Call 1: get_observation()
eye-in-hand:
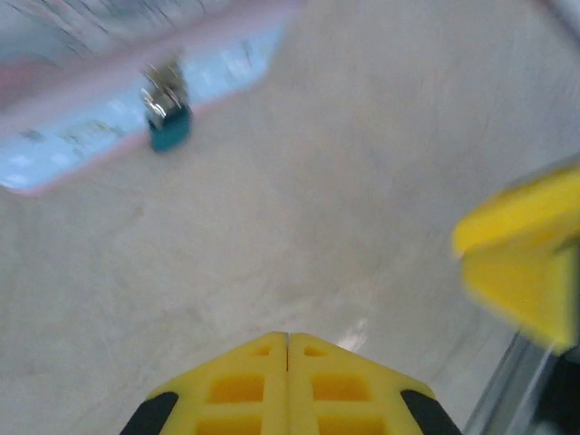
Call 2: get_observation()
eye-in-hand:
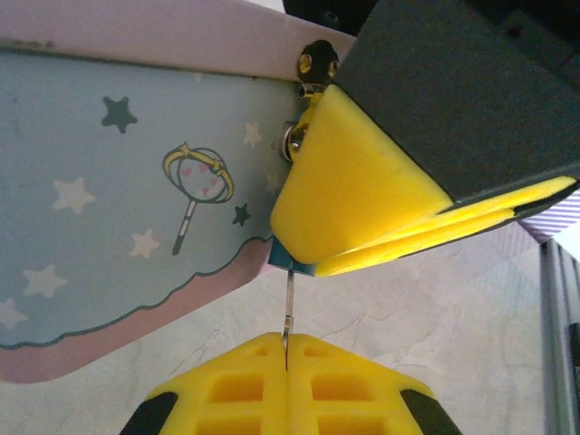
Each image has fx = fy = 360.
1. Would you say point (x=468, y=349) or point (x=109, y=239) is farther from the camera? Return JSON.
{"result": "point (x=468, y=349)"}
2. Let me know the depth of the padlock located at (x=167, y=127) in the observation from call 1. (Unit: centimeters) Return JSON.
{"result_cm": 18.7}
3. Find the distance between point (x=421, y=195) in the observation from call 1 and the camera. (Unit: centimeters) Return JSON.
{"result_cm": 26.4}
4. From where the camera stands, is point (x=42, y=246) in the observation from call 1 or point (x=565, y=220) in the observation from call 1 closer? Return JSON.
{"result": "point (x=565, y=220) in the observation from call 1"}
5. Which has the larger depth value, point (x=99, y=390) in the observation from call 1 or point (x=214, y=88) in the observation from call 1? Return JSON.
{"result": "point (x=214, y=88) in the observation from call 1"}
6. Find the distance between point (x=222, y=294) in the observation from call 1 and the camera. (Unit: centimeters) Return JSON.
{"result_cm": 20.0}
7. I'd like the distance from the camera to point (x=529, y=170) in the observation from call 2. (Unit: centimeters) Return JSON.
{"result_cm": 6.1}
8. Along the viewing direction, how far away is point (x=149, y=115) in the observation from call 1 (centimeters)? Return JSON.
{"result_cm": 17.8}
